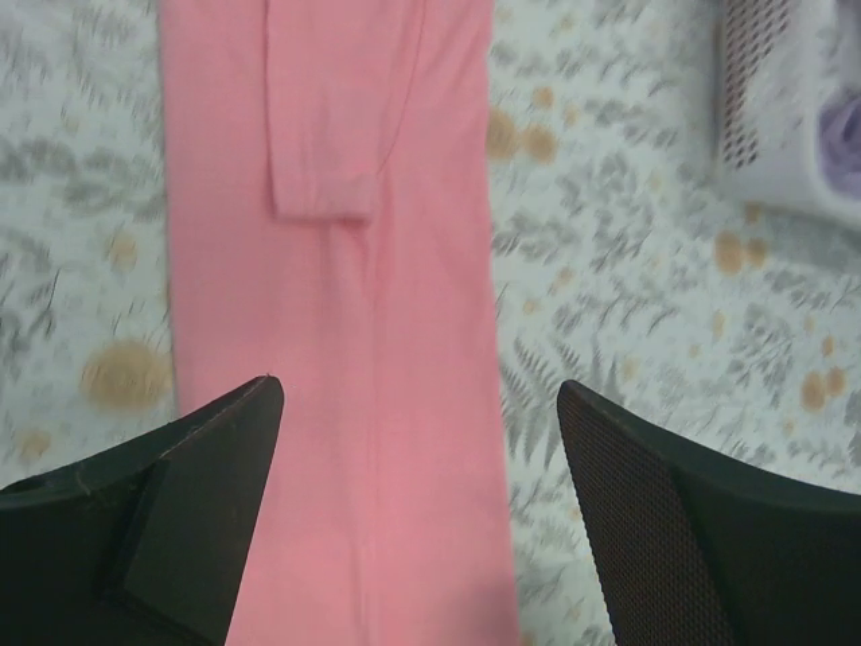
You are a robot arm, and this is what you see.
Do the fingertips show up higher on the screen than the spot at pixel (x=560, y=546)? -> Yes
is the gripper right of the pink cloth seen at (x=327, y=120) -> Yes
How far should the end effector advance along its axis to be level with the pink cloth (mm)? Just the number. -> 228
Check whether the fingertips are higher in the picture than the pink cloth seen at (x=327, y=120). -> No
